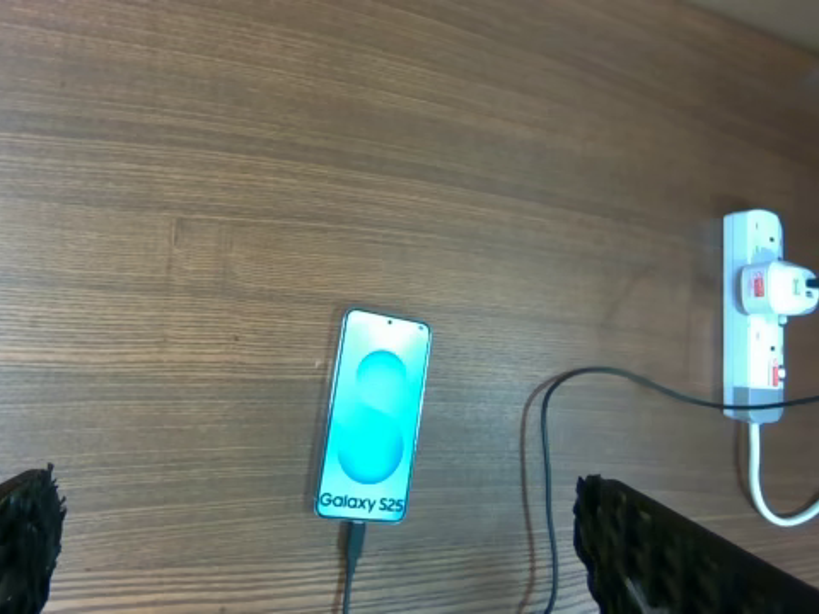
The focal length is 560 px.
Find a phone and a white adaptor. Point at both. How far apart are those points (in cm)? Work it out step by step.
Phone: pixel (371, 440), depth ≈ 39.2 cm
White adaptor: pixel (768, 295), depth ≈ 49.7 cm
Difference across the image ≈ 38.4 cm
Depth difference = 49.7 - 39.2 = 10.5 cm
Straight-line distance = sqrt(difference across the image^2 + depth difference^2) = sqrt(38.4^2 + 10.5^2) = 39.8 cm
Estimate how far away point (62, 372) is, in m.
0.331
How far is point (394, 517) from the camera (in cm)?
39.5
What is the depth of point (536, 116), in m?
0.477
